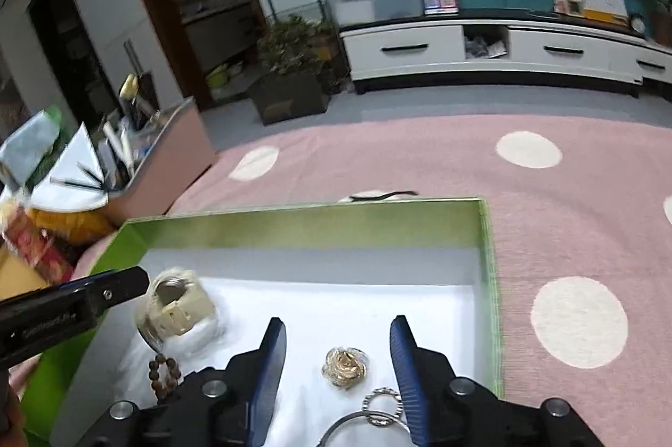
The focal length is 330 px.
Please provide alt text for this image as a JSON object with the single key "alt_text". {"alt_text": "Black gripper jaws over an open green-edged box holding jewellery, on a pink cloth with white spots."}
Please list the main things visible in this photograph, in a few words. Gripper jaws, open box, jewellery, spotted cloth, potted plant, white cabinet
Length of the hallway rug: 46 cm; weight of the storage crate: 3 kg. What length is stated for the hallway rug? The stated length of the hallway rug is 46 cm.
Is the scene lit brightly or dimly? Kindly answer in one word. Brightly
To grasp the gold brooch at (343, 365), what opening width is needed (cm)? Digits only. 2.5
